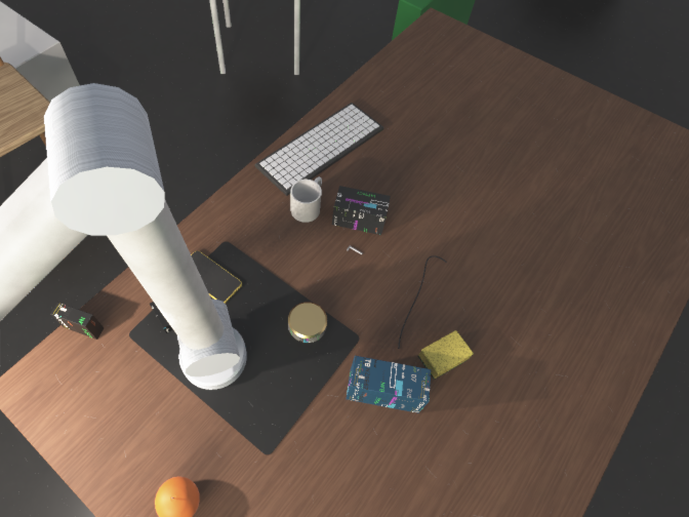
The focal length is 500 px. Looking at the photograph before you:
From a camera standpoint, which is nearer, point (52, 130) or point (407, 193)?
point (52, 130)

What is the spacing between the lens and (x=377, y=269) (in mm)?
1203

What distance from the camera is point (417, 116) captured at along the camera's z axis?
1.472m

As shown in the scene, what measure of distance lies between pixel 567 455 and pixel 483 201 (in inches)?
24.41

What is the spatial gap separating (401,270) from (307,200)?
0.981ft

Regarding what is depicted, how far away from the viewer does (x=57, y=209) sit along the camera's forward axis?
45.6cm

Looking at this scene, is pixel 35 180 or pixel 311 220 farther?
pixel 311 220

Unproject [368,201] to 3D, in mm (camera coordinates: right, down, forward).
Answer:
(56, -136, 1208)

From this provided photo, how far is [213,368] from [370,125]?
81.7 centimetres

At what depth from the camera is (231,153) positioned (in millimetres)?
2283

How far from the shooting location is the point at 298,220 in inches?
49.23

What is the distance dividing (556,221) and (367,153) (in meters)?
0.512

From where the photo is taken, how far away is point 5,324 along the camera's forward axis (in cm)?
177.8

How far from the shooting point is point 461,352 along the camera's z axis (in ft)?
3.528

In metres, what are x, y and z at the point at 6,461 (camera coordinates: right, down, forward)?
(-1.099, 0.660, 1.552)

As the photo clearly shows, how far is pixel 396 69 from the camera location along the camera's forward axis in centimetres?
156.8
